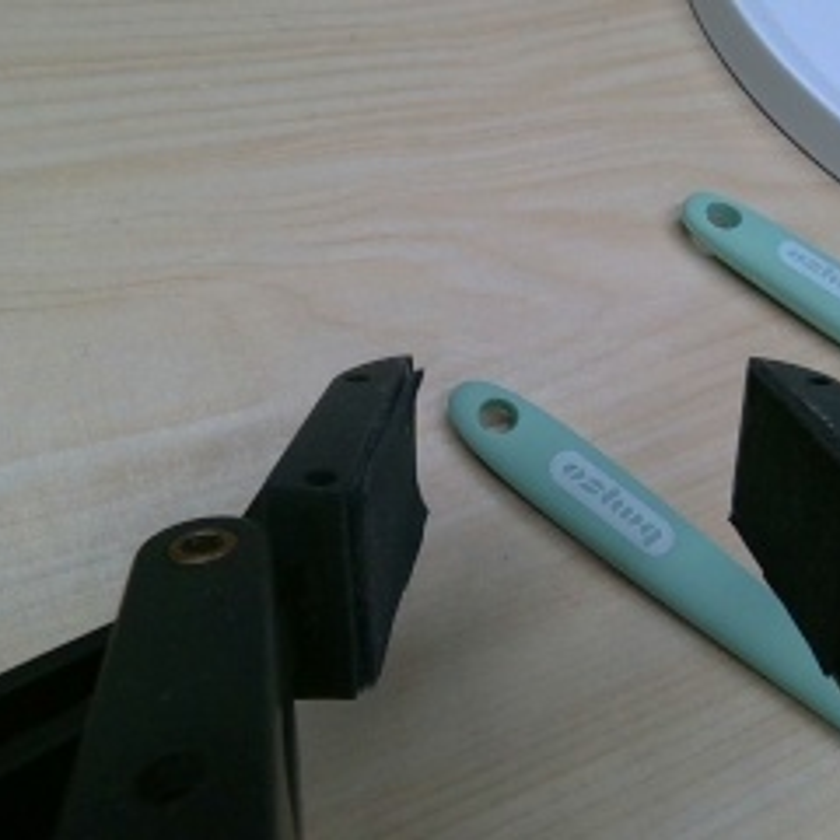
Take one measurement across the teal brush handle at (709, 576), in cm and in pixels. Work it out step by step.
Actual size: about 1.3 cm
Opposite edges: (682, 613), (726, 554)
Size in the image = sqrt((726 - 682)^2 + (613 - 554)^2) = 74 px
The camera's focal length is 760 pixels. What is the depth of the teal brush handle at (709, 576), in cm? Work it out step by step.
Depth = focal length * actual size / size in the image = 760 * 1.3 / 74 = 13.4 cm
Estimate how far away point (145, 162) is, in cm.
14.8
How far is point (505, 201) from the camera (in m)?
0.16
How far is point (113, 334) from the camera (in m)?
0.13
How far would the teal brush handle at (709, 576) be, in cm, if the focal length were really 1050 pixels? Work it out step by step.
Depth = focal length * actual size / size in the image = 1050 * 1.3 / 74 = 18.4 cm
